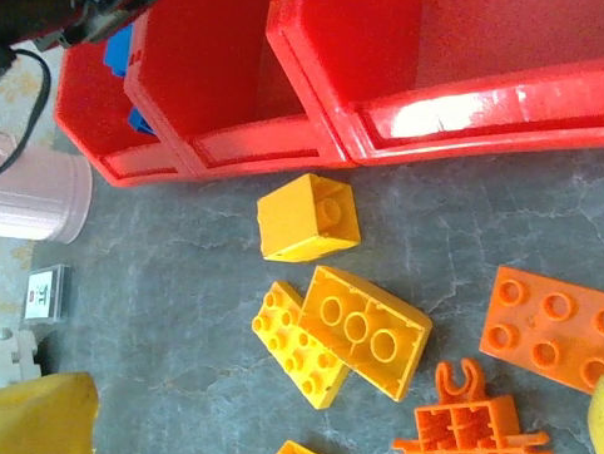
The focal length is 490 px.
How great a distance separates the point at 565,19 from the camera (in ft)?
0.59

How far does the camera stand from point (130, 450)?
37.4 centimetres

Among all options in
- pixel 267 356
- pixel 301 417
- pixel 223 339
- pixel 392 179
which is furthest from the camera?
pixel 223 339

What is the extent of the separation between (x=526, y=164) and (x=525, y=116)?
40 millimetres

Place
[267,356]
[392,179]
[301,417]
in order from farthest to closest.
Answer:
1. [267,356]
2. [301,417]
3. [392,179]

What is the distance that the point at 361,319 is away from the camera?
21.5 cm

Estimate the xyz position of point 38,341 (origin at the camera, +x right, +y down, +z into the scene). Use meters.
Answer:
(-0.275, 0.120, 0.538)

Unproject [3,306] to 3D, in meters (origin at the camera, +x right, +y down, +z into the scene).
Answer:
(-0.369, 0.098, 0.640)

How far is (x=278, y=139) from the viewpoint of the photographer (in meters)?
0.24

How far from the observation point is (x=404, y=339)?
195mm

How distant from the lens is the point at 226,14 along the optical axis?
300 millimetres

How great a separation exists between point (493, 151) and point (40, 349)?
1.691 ft

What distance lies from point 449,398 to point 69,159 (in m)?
0.44

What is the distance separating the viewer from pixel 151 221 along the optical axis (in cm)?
39.9

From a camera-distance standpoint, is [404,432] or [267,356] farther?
[267,356]

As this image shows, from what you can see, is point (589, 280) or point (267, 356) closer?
point (589, 280)

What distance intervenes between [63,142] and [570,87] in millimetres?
561

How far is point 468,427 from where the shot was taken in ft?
0.56

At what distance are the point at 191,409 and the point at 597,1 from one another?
314mm

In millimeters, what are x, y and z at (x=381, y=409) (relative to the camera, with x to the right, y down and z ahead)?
(36, 83, 221)

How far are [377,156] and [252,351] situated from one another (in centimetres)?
15.0

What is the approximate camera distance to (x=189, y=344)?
0.34 meters

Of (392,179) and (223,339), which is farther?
(223,339)
